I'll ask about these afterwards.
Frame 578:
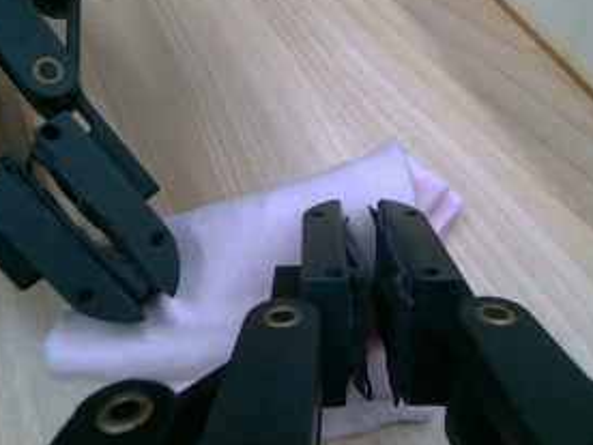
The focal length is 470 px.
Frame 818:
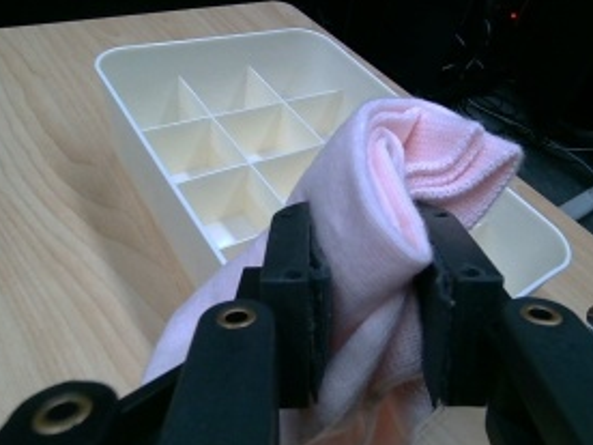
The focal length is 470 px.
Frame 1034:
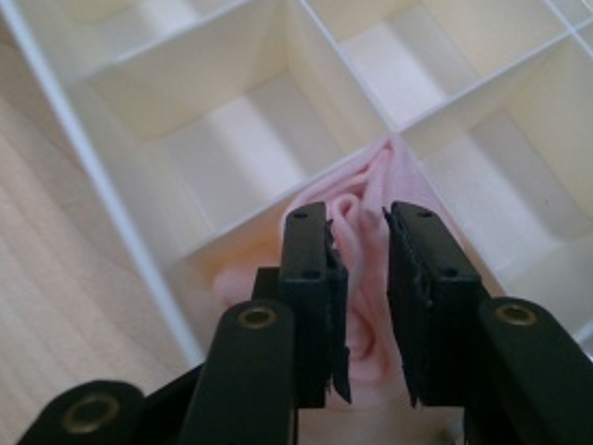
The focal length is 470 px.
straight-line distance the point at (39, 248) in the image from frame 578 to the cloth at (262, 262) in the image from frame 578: 0.041 m
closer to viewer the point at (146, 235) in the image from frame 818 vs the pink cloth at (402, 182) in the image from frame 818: the pink cloth at (402, 182) in the image from frame 818
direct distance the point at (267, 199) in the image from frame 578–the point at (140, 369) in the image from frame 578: 0.048 m
